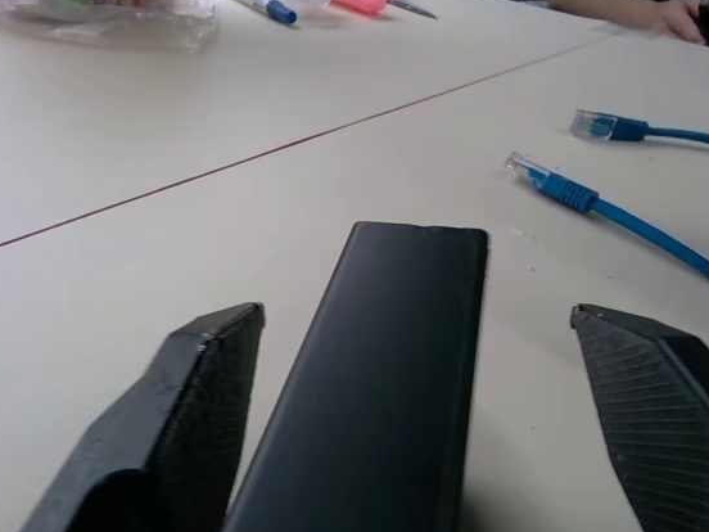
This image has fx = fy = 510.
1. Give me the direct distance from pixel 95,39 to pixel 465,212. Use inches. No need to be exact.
11 inches
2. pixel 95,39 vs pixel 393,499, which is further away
pixel 95,39
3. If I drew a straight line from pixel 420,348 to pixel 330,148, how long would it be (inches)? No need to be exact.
7 inches
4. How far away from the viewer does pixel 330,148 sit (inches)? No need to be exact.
10 inches
